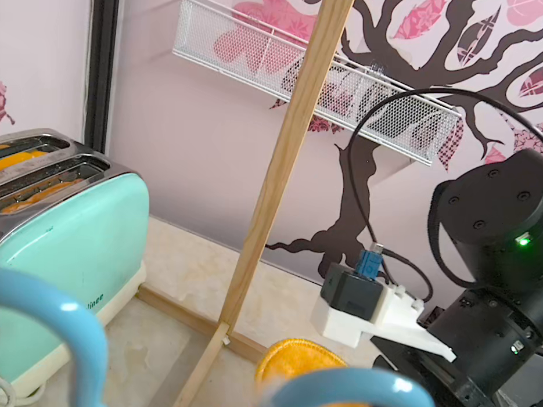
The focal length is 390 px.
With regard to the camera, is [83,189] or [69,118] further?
[69,118]

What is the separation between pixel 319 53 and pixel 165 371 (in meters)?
0.39

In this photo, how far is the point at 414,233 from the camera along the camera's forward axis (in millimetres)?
755

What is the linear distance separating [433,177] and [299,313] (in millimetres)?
317

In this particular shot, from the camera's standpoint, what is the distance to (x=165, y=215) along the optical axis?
0.82 m

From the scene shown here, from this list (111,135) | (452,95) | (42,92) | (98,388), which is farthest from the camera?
(111,135)

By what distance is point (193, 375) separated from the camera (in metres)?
0.44

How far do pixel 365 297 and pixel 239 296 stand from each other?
25.9 centimetres

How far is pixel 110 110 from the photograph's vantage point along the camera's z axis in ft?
2.44

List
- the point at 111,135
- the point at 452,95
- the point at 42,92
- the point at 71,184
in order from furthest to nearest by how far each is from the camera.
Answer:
the point at 111,135 > the point at 452,95 > the point at 42,92 > the point at 71,184

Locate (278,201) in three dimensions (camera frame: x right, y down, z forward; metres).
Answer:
(0.005, -0.001, 0.429)

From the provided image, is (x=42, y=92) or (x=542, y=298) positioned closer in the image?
(x=542, y=298)

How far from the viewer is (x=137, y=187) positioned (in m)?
0.47

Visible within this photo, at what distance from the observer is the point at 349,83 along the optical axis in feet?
2.16

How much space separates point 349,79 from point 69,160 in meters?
0.44

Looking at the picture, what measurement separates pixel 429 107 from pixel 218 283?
422 millimetres

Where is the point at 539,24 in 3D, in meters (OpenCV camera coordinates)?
(0.363, -0.228, 0.600)

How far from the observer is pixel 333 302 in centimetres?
26.8

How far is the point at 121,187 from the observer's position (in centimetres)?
44.3

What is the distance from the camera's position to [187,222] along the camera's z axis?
81.6 cm

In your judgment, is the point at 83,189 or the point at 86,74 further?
the point at 86,74

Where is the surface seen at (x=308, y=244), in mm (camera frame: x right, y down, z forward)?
(70, 79, 797)

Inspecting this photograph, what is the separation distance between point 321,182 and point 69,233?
0.47 metres
